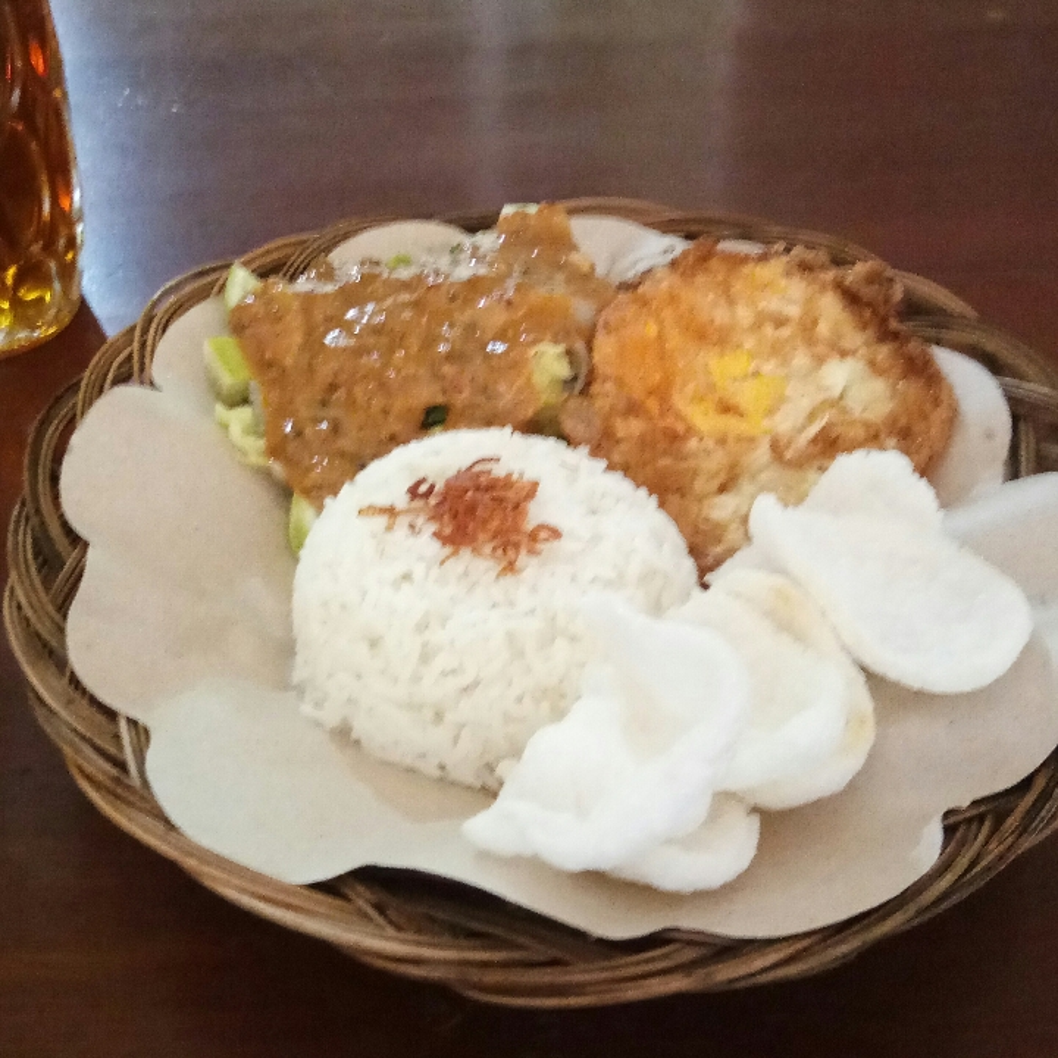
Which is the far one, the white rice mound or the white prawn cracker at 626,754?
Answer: white rice mound
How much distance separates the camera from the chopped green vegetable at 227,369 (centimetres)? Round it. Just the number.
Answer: 44
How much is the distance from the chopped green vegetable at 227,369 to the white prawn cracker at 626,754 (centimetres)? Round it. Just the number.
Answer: 18
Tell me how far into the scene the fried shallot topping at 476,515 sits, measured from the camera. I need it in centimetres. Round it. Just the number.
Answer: 40
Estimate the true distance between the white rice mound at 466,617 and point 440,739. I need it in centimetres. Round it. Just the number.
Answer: 3
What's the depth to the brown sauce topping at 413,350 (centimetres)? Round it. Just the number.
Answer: 44
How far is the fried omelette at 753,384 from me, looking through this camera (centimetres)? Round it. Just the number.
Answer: 43
